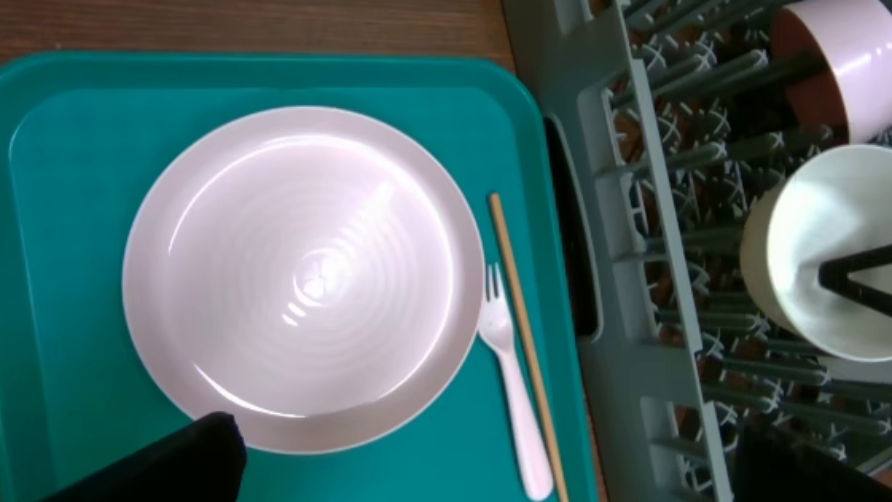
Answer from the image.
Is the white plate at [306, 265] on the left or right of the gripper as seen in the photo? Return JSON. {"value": "left"}
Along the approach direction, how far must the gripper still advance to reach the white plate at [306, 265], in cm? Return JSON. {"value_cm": 19}
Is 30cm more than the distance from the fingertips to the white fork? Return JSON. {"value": true}
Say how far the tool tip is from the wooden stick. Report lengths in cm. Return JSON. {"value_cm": 25}
